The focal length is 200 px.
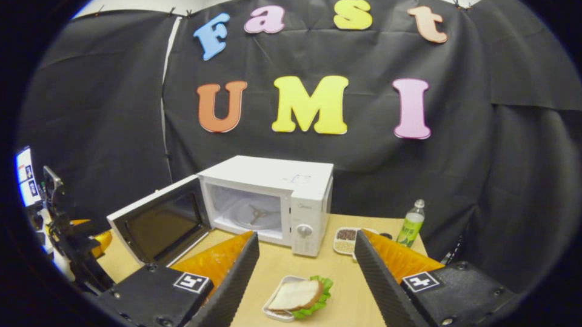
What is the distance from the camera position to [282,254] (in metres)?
0.529

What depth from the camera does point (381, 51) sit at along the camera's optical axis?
2.170ft

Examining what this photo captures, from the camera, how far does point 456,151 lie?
2.083 feet

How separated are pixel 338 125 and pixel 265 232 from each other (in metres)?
0.572

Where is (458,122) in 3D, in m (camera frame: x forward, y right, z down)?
(0.606, 0.747, -0.206)

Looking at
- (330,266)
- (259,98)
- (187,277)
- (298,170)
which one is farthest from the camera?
(259,98)

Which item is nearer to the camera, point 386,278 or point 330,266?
point 386,278

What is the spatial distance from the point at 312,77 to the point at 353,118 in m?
0.282

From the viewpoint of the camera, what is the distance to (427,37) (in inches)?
21.35

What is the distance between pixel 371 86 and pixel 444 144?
0.444 m

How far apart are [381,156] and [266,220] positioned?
0.553 m

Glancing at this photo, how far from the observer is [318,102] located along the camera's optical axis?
81.4 cm

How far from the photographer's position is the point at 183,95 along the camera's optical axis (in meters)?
0.974

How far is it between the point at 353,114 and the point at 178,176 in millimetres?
1109

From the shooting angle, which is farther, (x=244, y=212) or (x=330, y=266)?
(x=244, y=212)

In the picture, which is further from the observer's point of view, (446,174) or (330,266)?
(446,174)

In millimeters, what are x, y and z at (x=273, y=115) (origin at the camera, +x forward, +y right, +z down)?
(863, -83, -247)

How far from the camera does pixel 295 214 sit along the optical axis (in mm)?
470

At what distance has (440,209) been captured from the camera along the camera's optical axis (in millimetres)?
709

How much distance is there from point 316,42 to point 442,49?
62.7cm

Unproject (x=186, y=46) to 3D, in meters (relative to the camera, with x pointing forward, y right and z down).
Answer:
(0.880, -0.685, -0.839)

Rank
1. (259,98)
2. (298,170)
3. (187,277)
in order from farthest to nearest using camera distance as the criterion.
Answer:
(259,98) > (298,170) > (187,277)

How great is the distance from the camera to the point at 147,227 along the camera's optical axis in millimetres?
393
